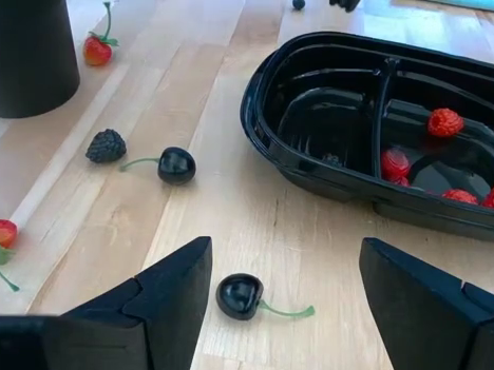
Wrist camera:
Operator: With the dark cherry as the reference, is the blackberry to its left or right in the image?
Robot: left
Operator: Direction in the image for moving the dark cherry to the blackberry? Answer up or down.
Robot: up
